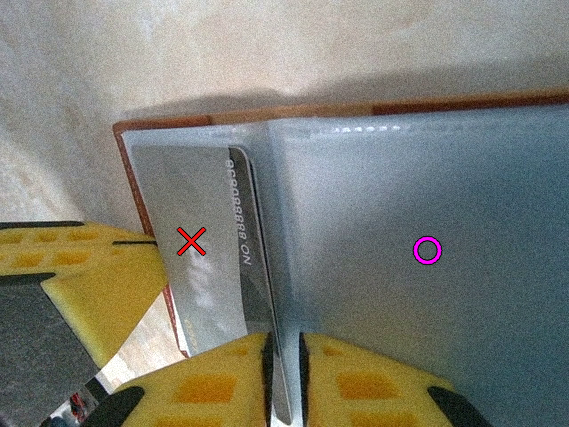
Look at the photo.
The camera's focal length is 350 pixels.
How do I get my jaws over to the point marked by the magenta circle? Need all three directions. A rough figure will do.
Right by 24 mm, up by 41 mm, back by 17 mm

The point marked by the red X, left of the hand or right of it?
Left

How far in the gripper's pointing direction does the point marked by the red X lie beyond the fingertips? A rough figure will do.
~27 mm

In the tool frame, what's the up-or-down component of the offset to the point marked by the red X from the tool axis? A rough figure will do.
Up by 18 mm

